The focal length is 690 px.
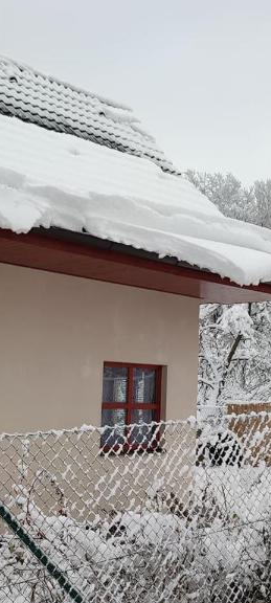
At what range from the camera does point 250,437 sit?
15.7 feet

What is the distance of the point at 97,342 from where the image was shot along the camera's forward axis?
737cm

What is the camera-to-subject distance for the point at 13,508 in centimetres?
535

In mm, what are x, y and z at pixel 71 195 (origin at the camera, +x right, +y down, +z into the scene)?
(-539, -896, 5952)

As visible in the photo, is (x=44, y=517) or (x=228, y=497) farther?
(x=228, y=497)

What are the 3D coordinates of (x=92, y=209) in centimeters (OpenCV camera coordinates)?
(-37, -79, 609)

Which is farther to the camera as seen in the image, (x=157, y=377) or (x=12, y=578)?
(x=157, y=377)

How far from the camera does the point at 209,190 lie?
3074cm

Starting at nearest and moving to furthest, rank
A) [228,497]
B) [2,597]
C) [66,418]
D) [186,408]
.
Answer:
[2,597]
[228,497]
[66,418]
[186,408]

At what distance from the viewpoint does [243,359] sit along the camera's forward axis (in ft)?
65.3

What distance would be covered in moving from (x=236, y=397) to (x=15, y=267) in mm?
14215

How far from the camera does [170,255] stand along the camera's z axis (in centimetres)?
643

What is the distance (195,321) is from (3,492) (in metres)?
3.27

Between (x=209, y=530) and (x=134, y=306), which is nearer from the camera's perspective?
(x=209, y=530)

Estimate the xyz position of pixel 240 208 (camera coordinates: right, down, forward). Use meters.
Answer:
(4.57, -4.03, 30.40)

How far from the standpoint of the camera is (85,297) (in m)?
7.29

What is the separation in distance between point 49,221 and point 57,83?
19.6 ft

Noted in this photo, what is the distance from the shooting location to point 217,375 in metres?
19.1

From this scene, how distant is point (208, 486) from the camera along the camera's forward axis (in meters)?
4.29

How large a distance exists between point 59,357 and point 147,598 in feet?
11.6

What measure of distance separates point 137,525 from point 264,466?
3.79 ft

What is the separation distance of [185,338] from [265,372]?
13076 mm

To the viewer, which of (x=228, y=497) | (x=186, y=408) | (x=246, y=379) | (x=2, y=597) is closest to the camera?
(x=2, y=597)
